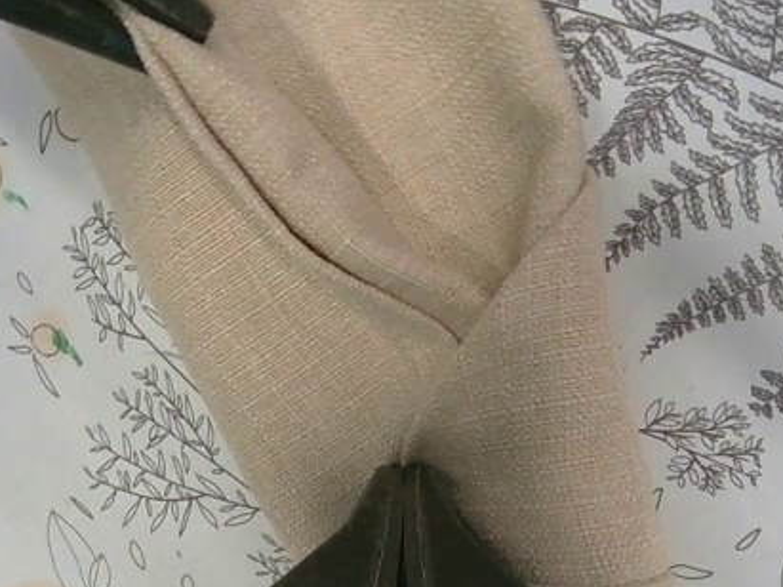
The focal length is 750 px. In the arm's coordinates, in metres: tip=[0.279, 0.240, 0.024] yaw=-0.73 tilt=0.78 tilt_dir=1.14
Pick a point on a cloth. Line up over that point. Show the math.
Cloth: at (349, 180)
Spot straight below the gripper: (420, 470)
Gap right in the picture: about -0.009 m
Gap up in the picture: about 0.058 m
Picture right, in the arm's axes = (cos(yaw), sin(yaw)) = (cos(-0.73), sin(-0.73)) = (0.745, -0.667)
Picture up, in the arm's axes = (-sin(yaw), cos(yaw)) = (0.667, 0.745)
Move = gap right * picture right + gap up * picture up = -0.009 * (0.745, -0.667) + 0.058 * (0.667, 0.745) = (0.032, 0.049) m
Target = tip + move = (0.279, 0.240) + (0.032, 0.049) = (0.311, 0.289) m
Distance to move = sqrt(0.032^2 + 0.049^2) = 0.059 m
Lined up already (within 0.02 m)? 0.059 >= 0.02, so no
